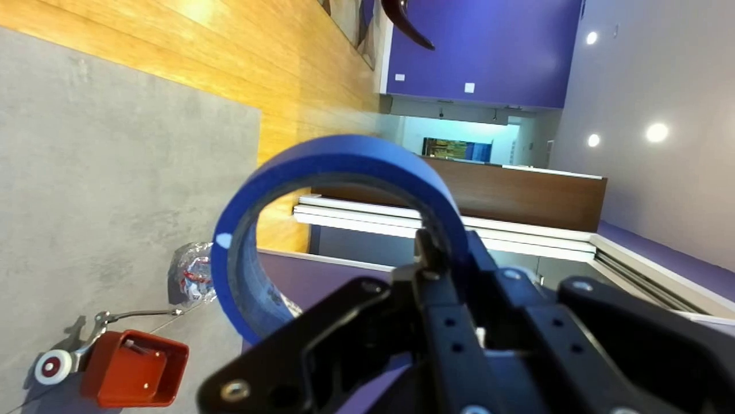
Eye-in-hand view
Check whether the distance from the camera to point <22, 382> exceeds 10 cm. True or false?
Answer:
True.
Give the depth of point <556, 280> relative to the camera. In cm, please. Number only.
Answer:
314.6
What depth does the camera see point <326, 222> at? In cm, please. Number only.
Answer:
297.0
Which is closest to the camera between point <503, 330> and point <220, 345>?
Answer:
point <503, 330>
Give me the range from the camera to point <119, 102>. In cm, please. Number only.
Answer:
30.7
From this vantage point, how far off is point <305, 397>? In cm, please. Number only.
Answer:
8.5
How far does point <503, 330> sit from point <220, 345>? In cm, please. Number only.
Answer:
47.8
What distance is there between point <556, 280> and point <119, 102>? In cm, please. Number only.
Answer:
330.0
